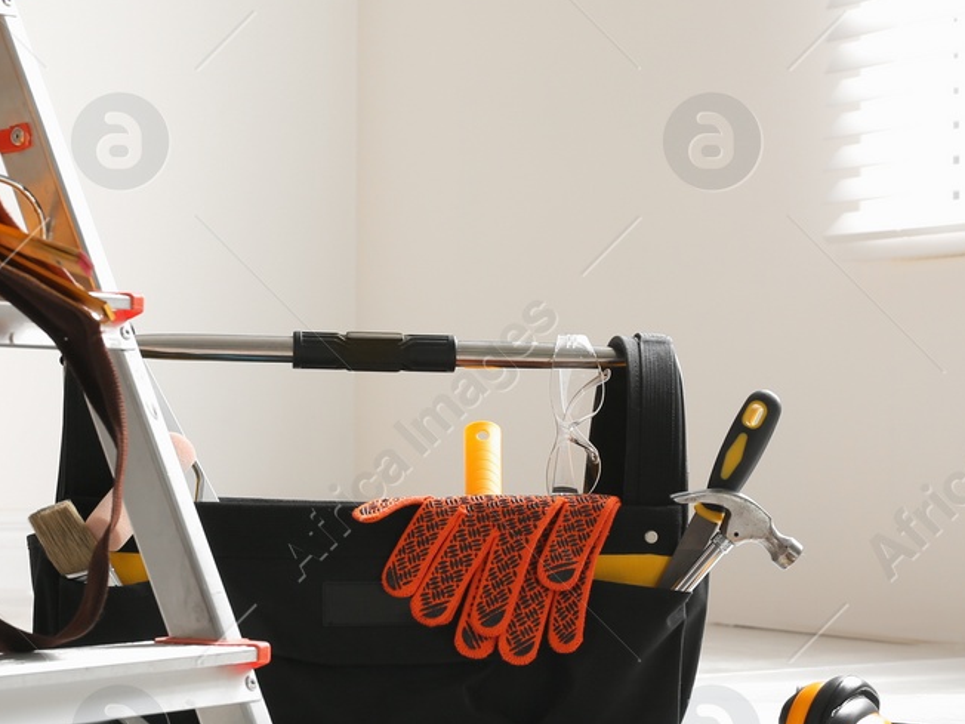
Q: How far does the camera sit from the hammer? Report lengths in m. Answer in JSON.
A: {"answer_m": 1.67}
Q: Let me know the depth of the black tool bag. Report lengths in m. Answer in JSON.
A: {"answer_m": 1.67}
Q: In this photo, does the black rubber handle grip at (376, 351) lie less than 0.74 m from the point the shot was taken from? Answer in JSON.
A: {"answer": false}
